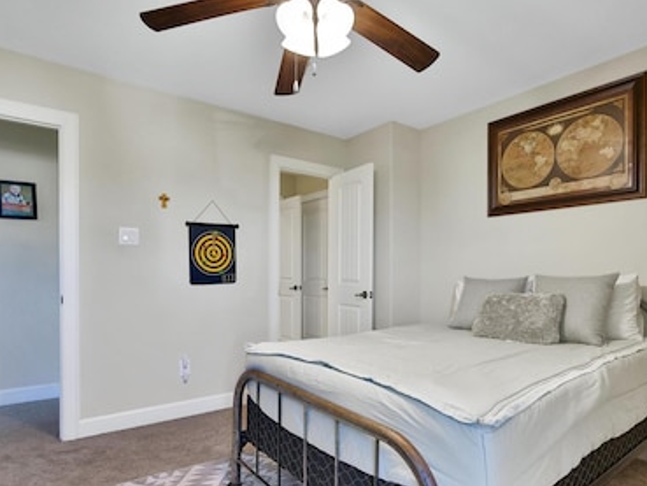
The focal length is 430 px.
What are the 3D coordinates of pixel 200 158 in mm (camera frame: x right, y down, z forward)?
(-944, -637, 3451)

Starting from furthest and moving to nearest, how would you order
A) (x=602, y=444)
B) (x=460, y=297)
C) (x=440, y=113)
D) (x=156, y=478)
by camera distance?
(x=440, y=113) → (x=460, y=297) → (x=156, y=478) → (x=602, y=444)

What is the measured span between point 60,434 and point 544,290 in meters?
3.24

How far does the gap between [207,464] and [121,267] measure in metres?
1.50

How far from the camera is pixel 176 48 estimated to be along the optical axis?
268cm

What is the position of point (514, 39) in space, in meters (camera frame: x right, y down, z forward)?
(1.11, -1.16, 2.48)

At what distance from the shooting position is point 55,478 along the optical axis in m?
2.25

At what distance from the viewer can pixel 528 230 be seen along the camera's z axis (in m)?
3.00

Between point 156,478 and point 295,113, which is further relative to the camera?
point 295,113

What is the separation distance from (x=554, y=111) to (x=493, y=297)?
1.39 meters

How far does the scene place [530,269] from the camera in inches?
117

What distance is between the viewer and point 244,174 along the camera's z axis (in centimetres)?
364

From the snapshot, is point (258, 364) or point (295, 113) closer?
point (258, 364)

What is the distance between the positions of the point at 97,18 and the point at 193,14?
0.95m

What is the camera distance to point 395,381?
1345 mm

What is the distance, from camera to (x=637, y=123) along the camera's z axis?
2.49 meters

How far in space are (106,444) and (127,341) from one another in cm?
68

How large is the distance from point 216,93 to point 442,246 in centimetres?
219

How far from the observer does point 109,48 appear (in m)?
2.73

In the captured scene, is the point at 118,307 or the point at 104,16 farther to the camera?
the point at 118,307

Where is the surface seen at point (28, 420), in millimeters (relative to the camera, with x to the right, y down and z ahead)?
(-2152, 1322, 3170)

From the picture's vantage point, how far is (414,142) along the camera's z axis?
13.0ft

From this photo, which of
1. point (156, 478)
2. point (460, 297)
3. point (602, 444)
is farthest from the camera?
point (460, 297)
